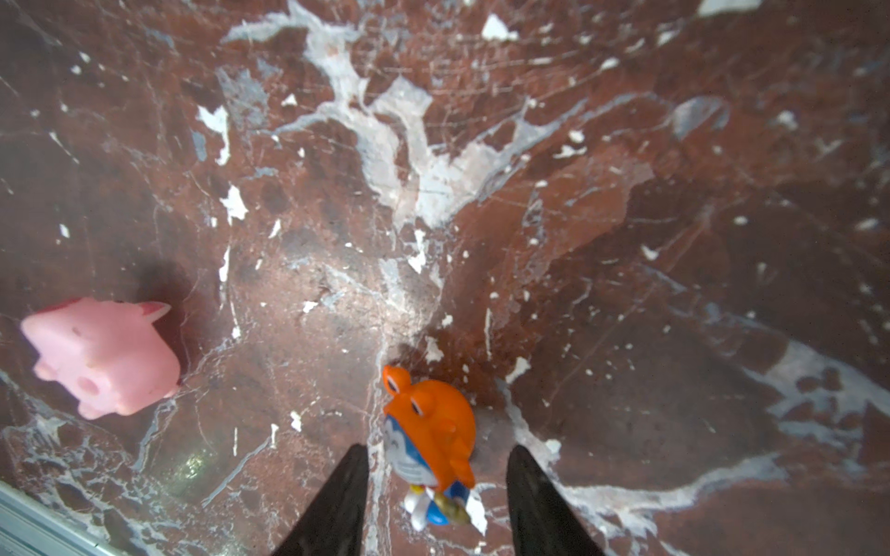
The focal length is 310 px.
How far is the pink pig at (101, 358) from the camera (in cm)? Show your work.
Actual size: about 3.9 cm
Edges: (92, 299), (110, 412)
Size in pixels = sqrt((110 - 92)^2 + (412 - 299)^2) = 114 px
Distance = focal length * actual size / size in pixels = 310 * 3.9 / 114 = 10.6 cm
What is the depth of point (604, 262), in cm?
8.8
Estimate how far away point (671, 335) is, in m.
0.089
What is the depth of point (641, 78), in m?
0.075
